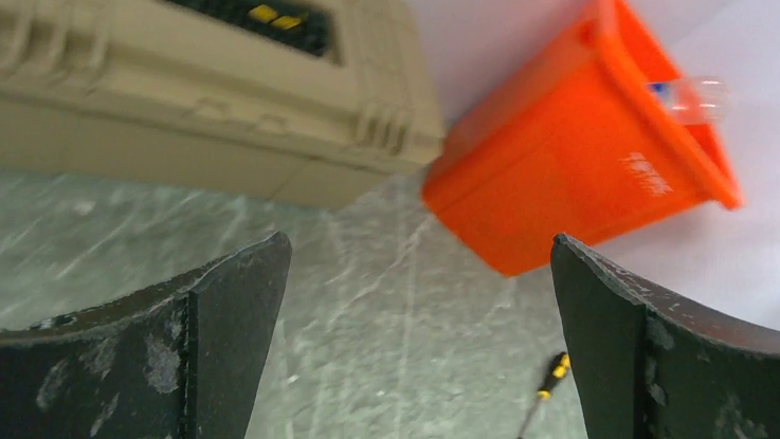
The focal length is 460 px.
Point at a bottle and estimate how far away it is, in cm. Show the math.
Position in the image: (692, 99)
Edges: (687, 77), (691, 124)
Size in pixels = sqrt((691 - 687)^2 + (124 - 77)^2) = 47 px
Actual size ≈ 6.4 cm
Distance from the camera = focal length * actual size / size in pixels = 460 * 6.4 / 47 = 62.6 cm
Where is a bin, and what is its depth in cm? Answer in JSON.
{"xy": [572, 159], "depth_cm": 60.3}
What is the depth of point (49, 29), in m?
0.268
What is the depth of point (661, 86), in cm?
62.4
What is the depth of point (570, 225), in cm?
65.3
